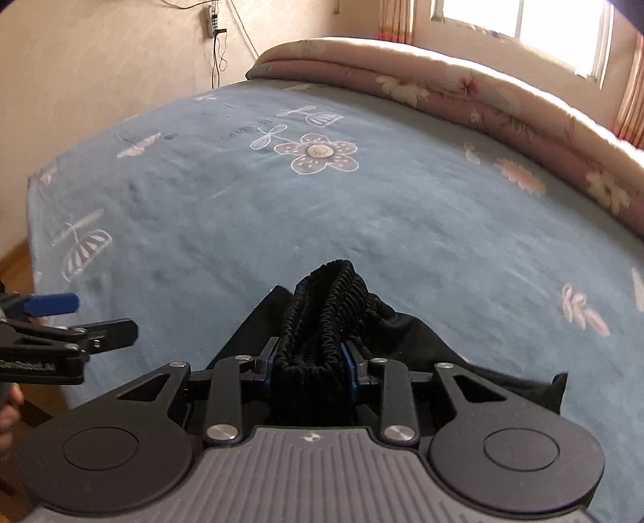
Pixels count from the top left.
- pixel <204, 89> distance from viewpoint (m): 1.37
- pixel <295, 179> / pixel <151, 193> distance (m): 0.26
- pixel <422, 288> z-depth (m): 0.34
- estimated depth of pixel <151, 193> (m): 0.45
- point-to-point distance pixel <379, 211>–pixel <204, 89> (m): 1.54
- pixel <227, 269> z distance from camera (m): 0.34
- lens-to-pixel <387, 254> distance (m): 0.37
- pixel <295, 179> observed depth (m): 0.47
